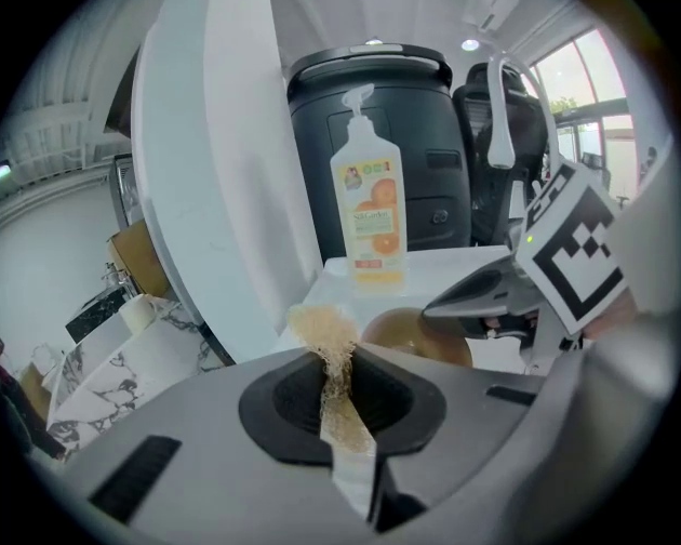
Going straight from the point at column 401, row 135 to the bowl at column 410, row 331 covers 45.4 cm.
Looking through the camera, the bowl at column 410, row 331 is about 18.3 cm away.
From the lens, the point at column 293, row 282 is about 29.0 cm away.
